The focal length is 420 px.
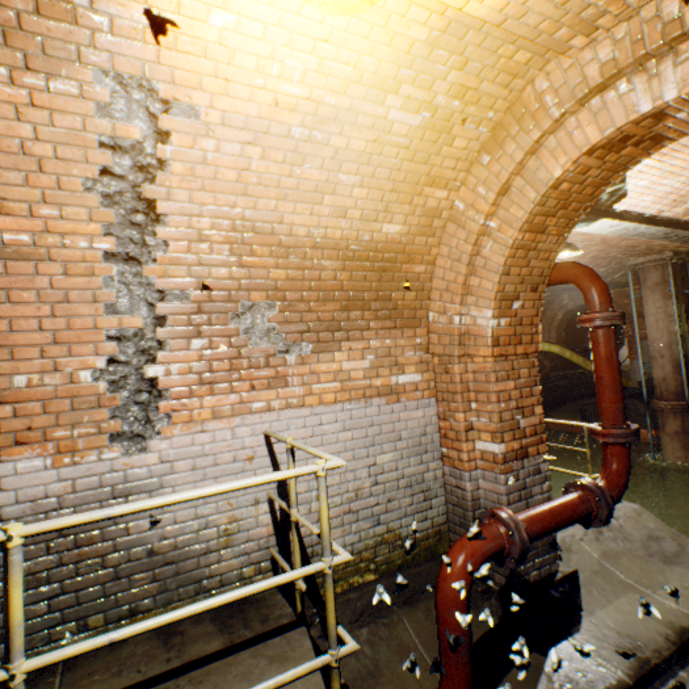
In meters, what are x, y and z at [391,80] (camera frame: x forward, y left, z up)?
(2.81, -0.33, 1.83)

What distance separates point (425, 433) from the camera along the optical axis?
14.3ft

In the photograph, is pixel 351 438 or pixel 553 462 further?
pixel 553 462

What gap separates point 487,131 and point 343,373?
245cm

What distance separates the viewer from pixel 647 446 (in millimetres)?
14469

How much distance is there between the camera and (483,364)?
13.1 feet

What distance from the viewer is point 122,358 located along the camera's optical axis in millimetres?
3071

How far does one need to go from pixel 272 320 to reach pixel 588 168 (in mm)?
2799

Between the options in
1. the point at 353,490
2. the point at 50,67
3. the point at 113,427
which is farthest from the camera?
the point at 353,490

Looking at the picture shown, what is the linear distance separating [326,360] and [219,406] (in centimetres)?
100

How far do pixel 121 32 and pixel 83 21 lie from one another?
0.17 metres

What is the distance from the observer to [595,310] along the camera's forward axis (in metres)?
3.71

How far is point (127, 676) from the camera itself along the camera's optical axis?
2.64 metres

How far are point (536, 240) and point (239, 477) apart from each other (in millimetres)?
3263

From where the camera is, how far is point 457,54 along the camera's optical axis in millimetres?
2745

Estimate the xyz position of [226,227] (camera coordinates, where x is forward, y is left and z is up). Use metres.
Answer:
(3.15, 0.89, 0.89)

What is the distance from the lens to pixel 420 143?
3327 millimetres

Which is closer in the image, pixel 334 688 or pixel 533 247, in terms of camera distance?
pixel 334 688

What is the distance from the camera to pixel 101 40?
7.09 ft

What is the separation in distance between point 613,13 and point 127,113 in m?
3.00

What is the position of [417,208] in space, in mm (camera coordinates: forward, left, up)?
(3787, -678, 1262)

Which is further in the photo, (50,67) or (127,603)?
(127,603)

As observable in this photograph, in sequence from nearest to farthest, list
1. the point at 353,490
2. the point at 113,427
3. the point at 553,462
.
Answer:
the point at 113,427 → the point at 353,490 → the point at 553,462
